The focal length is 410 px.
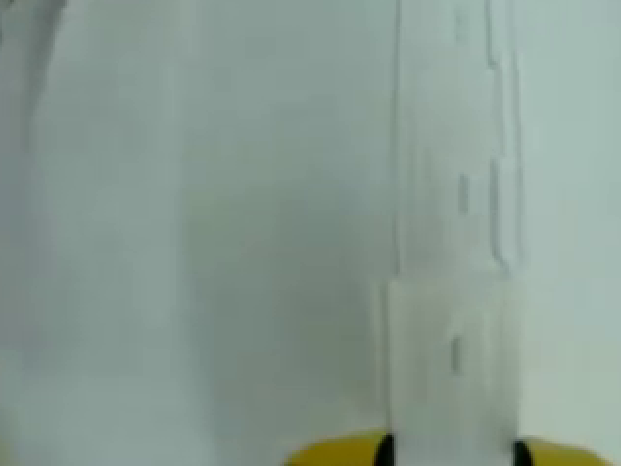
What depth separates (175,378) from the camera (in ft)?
0.500

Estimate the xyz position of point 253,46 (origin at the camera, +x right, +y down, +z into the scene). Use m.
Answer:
(-0.025, -0.068, 0.143)

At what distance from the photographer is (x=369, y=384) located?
0.409 ft

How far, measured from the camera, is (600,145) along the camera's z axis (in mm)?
101

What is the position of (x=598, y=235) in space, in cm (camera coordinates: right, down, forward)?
(8.5, 0.0, 10.1)

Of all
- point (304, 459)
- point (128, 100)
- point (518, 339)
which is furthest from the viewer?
point (128, 100)

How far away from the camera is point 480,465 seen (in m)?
0.108

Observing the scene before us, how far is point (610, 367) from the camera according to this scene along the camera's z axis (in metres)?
0.098

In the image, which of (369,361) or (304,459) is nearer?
(304,459)

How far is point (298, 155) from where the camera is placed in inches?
5.29

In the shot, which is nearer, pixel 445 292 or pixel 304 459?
pixel 304 459

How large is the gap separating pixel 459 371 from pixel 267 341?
6.4 centimetres

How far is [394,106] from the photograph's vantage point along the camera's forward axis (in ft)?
0.406

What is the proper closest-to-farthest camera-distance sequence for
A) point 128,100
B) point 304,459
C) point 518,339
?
point 304,459 < point 518,339 < point 128,100

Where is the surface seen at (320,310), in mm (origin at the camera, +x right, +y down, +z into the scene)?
(3, 24, 131)

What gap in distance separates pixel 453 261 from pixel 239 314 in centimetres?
7.4

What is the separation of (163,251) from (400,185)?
93mm

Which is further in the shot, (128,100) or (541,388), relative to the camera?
(128,100)

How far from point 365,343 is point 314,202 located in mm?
47

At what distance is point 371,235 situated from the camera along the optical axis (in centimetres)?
12.5

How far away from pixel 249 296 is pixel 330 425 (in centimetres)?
5.1

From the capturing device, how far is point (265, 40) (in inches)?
5.57

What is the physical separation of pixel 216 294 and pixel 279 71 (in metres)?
0.080
